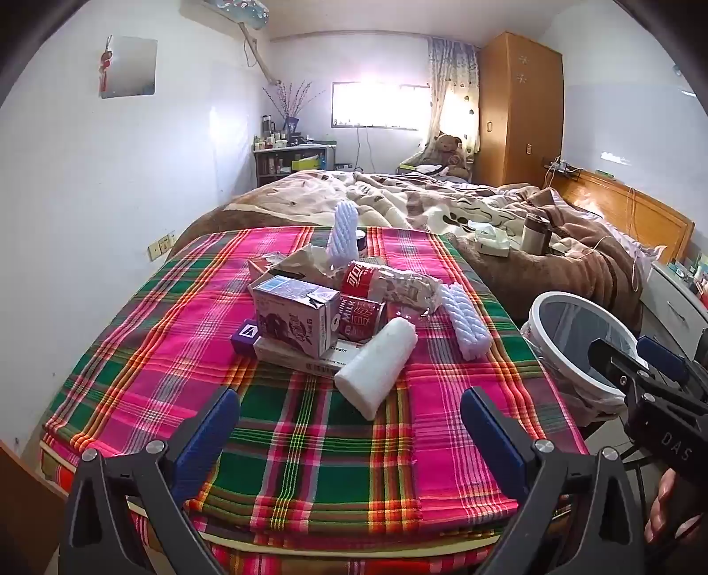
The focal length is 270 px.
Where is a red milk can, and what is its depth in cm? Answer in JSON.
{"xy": [361, 319], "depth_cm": 24.9}
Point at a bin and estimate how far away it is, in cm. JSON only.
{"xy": [580, 349], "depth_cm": 37.9}
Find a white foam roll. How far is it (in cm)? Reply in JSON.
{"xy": [379, 367], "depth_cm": 21.4}
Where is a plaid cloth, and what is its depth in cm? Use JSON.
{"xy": [309, 442], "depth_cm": 18.4}
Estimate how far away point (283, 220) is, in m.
0.724
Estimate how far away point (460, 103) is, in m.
1.899
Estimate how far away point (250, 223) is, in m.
0.697
